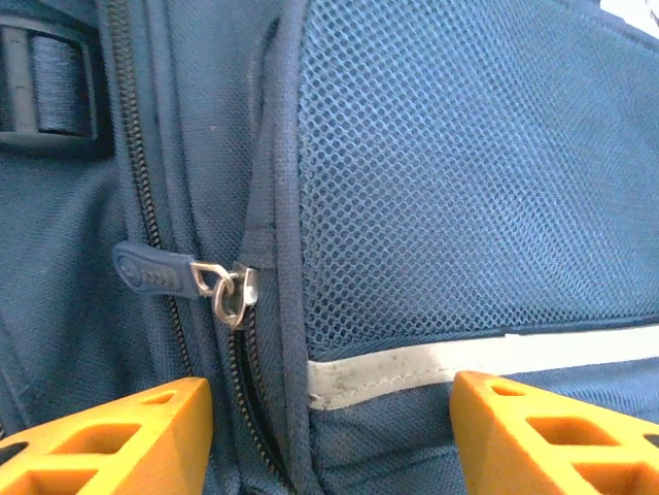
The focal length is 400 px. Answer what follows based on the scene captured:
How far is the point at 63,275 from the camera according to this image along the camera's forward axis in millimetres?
107

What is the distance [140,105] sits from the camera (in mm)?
88

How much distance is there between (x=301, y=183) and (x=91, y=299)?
0.075m

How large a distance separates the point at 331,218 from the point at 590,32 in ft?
0.366

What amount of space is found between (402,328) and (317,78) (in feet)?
0.186

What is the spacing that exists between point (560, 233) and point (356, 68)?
0.074 meters

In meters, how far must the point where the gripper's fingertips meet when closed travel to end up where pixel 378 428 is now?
0.014

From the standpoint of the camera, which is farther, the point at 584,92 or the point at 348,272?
the point at 584,92

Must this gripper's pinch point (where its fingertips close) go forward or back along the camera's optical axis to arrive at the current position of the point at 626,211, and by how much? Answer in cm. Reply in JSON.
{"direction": "forward", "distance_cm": 3.3}

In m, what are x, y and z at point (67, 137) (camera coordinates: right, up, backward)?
(-0.067, 0.028, -0.103)

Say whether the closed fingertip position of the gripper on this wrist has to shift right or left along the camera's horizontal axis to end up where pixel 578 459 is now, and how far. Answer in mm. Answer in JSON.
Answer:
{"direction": "right", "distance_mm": 36}

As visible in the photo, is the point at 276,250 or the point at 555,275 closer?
the point at 276,250

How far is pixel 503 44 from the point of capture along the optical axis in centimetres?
10.4

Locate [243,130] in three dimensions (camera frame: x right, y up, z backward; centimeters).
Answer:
(-1.8, 2.5, -8.9)

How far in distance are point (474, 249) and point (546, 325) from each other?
0.033 metres

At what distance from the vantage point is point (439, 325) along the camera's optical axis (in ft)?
0.312

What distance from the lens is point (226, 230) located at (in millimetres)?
90

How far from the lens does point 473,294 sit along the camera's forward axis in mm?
99

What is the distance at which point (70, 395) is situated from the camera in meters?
0.109

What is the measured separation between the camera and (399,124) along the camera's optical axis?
9.0 cm

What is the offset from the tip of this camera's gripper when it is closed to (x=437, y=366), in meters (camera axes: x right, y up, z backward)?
(0.025, 0.006, 0.000)

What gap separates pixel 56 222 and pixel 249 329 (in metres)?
0.064

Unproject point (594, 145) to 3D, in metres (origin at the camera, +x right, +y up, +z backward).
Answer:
(0.083, 0.031, -0.123)

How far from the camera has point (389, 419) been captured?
0.294 ft

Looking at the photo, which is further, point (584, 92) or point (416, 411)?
point (584, 92)
